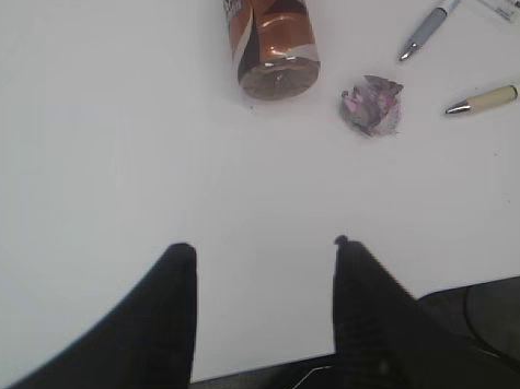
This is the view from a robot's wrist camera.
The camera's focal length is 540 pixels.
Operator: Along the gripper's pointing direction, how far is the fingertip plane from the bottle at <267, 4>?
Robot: 25.9 cm
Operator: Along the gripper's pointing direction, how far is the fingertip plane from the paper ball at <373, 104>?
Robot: 25.8 cm
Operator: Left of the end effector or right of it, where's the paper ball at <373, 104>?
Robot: right
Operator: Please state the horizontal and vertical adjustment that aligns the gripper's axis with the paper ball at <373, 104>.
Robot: right by 7.7 cm, down by 3.9 cm
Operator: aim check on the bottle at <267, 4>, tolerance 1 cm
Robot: no
